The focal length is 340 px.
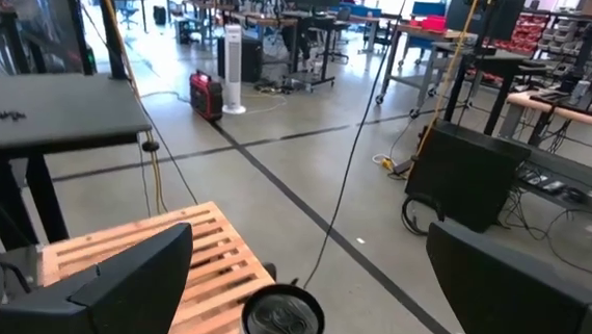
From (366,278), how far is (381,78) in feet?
12.925

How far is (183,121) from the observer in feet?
11.245

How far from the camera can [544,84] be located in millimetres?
2616

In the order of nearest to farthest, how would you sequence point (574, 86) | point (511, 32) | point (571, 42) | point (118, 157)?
point (574, 86) < point (511, 32) < point (118, 157) < point (571, 42)

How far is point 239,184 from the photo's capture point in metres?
2.482

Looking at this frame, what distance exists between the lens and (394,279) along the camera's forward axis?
181.1 centimetres

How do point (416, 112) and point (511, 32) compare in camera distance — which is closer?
point (511, 32)

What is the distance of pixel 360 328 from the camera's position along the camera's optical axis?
1.523 m

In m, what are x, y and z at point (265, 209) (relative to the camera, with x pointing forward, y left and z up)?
(2.241, 0.208, -0.286)

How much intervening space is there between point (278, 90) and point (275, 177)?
230.6 cm

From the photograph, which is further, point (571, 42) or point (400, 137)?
point (571, 42)

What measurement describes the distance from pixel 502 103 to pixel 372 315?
2.161 metres

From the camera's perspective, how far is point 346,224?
2201 millimetres

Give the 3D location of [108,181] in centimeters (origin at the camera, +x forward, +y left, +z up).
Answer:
(231.9, 133.5, -10.4)

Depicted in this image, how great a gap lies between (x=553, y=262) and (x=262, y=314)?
2.473 metres

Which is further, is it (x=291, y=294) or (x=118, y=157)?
(x=118, y=157)

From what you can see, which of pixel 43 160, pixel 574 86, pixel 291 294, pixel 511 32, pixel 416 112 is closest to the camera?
pixel 291 294

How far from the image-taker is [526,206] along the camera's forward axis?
257.6 cm

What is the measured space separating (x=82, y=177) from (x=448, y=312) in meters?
2.471

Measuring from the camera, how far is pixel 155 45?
552.4 cm

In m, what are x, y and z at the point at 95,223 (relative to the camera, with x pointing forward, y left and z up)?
(1.924, 1.195, -0.333)

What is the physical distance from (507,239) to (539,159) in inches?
21.32

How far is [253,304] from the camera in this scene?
221mm
